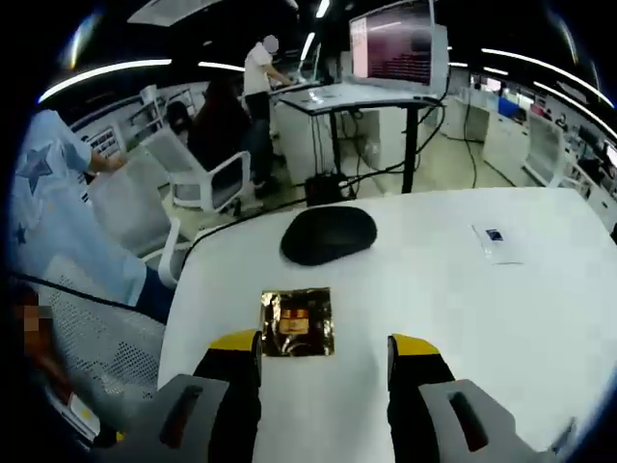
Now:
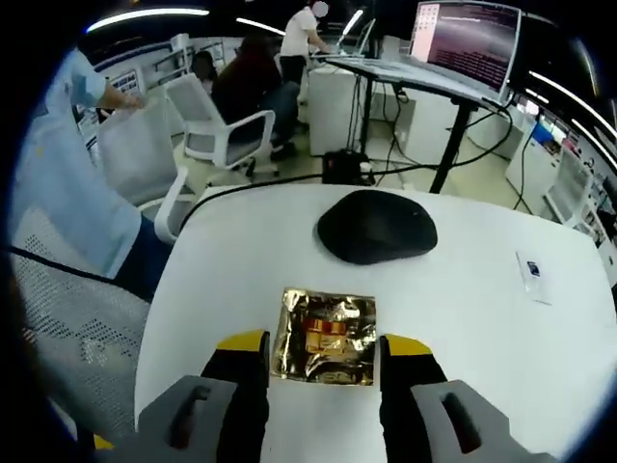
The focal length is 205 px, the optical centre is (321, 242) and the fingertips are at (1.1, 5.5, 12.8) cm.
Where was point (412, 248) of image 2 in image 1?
[357, 244]
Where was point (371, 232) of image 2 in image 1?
[321, 239]
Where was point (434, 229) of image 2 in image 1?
[373, 225]
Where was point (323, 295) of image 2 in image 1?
[290, 293]
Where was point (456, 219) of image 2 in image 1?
[401, 212]
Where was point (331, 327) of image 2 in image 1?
[297, 313]
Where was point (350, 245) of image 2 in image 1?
[304, 252]
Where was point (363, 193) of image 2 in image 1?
[311, 211]
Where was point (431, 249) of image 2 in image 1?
[373, 241]
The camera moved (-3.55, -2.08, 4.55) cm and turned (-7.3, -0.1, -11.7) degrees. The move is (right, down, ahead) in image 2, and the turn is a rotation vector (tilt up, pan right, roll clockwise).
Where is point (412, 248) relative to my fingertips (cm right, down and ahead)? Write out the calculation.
In image 1: (357, 244)
Lens distortion: too large to triangulate
Estimated depth ≈ 15.0 cm
Right of the camera ≈ 7.1 cm
Down from the camera ≈ 0.5 cm
Offset = (right, down, depth) − fingertips = (7.1, 0.5, 15.0) − (1.1, 5.5, 12.8) = (6.0, -5.0, 2.2) cm
Between the fingers? no
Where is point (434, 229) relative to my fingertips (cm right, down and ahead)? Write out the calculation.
In image 1: (373, 225)
Lens distortion: too large to triangulate
Estimated depth ≈ 15.4 cm
Right of the camera ≈ 9.5 cm
Down from the camera ≈ -1.1 cm
Offset = (right, down, depth) − fingertips = (9.5, -1.1, 15.4) − (1.1, 5.5, 12.8) = (8.4, -6.6, 2.6) cm
Between the fingers? no
